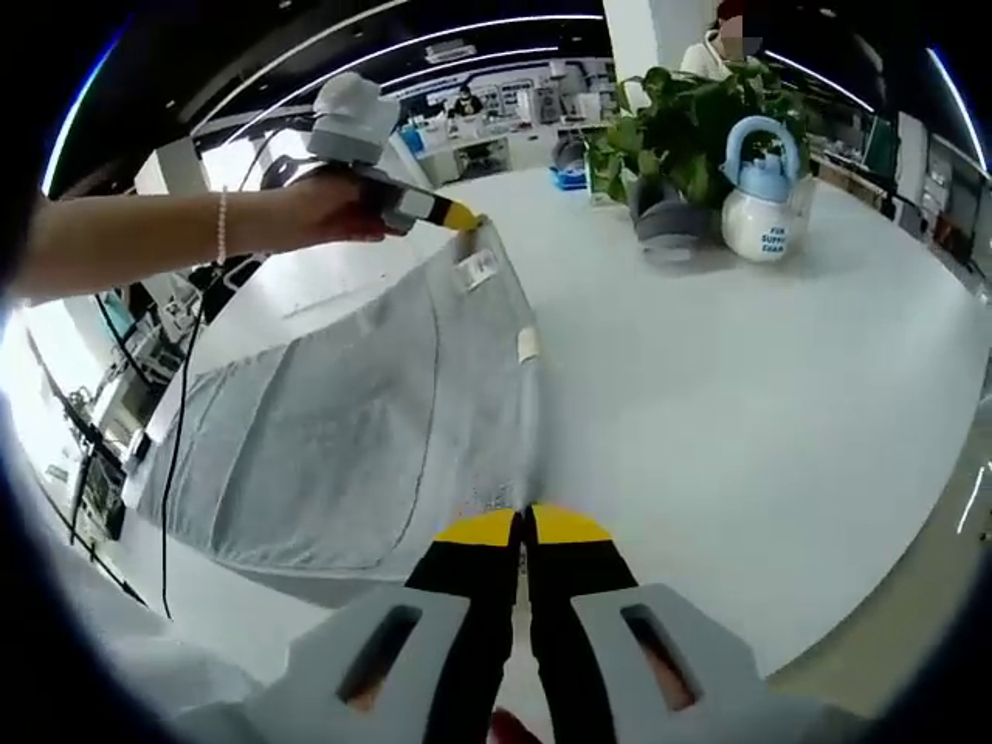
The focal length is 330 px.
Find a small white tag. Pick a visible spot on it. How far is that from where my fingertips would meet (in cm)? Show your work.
Where the fingertips would meet: pixel (541, 495), depth ≈ 12.8 cm
Small white tag: pixel (476, 267), depth ≈ 30.2 cm
Forward = object depth - fingertip depth = 30.2 - 12.8 = 17.4 cm
Right of the fingertips ≈ -4.7 cm
Down from the fingertips ≈ -14.5 cm
Distance = √(forward² + right² + down²) = √(17.4² + (-4.7)² + (-14.5)²) = 23.1 cm
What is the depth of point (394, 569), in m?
0.18
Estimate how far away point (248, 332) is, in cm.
50.8
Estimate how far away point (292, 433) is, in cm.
27.7
